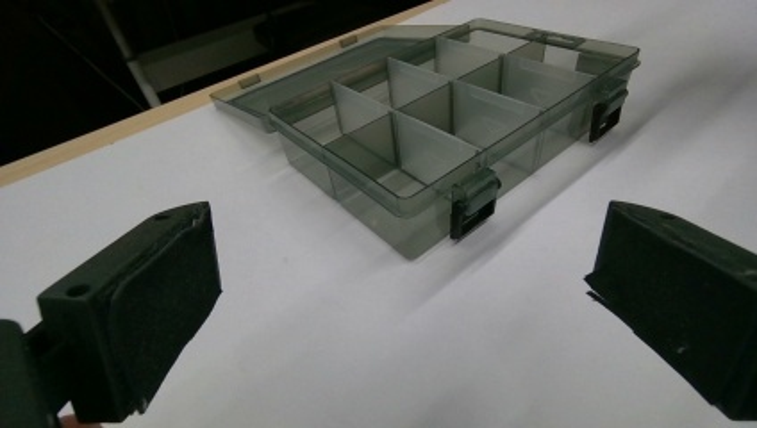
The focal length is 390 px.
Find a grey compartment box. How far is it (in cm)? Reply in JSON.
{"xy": [449, 104], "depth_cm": 24.2}
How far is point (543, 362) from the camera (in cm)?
14.5
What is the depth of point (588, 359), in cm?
14.4
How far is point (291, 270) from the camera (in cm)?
19.5
